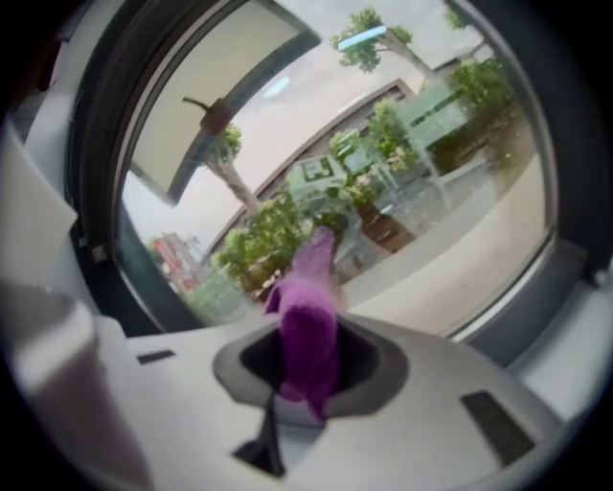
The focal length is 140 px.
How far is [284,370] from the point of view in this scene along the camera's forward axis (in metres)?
0.08

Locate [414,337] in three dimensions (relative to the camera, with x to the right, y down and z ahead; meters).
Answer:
(0.053, 0.048, 0.055)

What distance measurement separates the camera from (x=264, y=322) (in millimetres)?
81

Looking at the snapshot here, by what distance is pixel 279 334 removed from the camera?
0.263ft

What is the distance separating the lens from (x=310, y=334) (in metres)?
0.08

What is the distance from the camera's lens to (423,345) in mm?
48

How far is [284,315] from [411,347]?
6.7 cm

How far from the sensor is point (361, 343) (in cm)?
6.5

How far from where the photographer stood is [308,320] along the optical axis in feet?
0.25

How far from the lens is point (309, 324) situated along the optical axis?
7.7 cm

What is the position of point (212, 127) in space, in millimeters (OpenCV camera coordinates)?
(-323, -385, 353)

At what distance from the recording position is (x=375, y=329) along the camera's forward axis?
6.9cm

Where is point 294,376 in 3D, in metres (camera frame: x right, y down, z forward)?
(-0.009, 0.089, 0.076)
